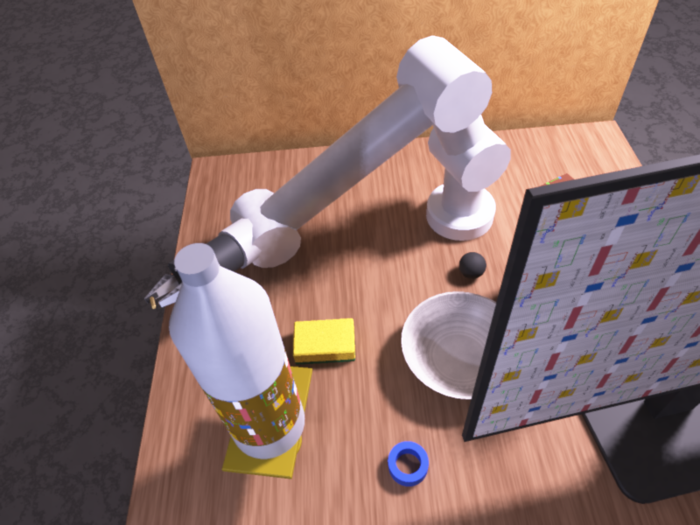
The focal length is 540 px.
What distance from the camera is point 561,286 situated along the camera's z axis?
380mm

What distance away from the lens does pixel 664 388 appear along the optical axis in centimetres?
59.1

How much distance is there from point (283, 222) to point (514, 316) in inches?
19.76

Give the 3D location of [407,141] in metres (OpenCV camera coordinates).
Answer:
(0.079, -0.166, 0.748)

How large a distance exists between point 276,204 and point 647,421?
23.28 inches

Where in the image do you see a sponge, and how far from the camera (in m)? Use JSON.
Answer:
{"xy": [324, 341], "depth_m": 0.783}

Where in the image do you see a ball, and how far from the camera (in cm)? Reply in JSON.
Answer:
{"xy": [472, 265], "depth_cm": 84.1}

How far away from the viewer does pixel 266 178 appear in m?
1.05

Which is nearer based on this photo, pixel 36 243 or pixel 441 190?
pixel 441 190

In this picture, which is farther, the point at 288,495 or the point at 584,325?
the point at 288,495

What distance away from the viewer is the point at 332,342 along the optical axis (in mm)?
781

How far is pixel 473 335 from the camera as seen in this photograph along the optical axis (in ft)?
2.63

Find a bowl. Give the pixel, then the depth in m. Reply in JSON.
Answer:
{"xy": [448, 340], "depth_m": 0.800}

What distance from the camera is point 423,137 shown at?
109.8cm

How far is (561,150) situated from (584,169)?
6.2 centimetres

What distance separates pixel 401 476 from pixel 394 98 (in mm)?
485

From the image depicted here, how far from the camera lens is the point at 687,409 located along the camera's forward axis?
0.70 meters

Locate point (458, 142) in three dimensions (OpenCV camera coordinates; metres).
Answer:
(0.155, -0.171, 0.773)

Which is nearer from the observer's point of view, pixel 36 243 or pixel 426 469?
pixel 426 469

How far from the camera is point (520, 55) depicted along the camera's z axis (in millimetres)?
998
